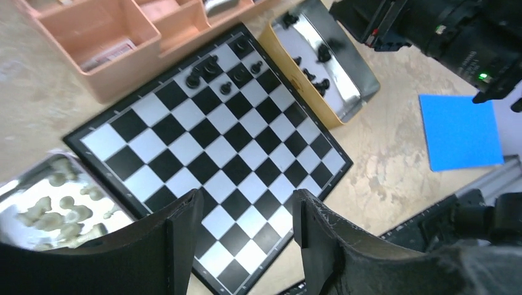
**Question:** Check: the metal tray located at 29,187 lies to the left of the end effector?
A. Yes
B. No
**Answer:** A

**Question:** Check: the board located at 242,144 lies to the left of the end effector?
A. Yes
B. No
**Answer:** A

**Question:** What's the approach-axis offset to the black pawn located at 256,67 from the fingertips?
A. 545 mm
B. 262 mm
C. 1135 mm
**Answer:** B

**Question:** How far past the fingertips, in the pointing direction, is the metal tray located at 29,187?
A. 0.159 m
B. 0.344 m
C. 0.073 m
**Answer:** C

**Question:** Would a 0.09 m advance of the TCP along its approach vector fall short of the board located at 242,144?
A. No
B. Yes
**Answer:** B

